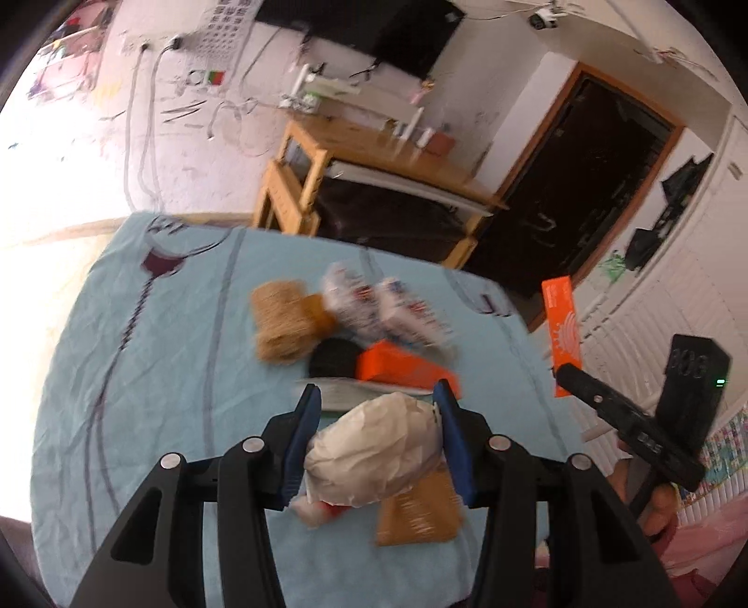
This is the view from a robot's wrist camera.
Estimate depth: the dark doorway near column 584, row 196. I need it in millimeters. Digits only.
1717

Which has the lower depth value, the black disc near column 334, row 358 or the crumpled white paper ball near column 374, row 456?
crumpled white paper ball

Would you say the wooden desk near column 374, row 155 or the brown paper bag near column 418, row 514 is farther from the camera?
wooden desk

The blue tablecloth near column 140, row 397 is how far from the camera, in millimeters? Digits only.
139

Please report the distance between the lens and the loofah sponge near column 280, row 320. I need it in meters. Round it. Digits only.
0.20

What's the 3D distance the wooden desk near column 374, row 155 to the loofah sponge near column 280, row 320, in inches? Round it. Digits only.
35

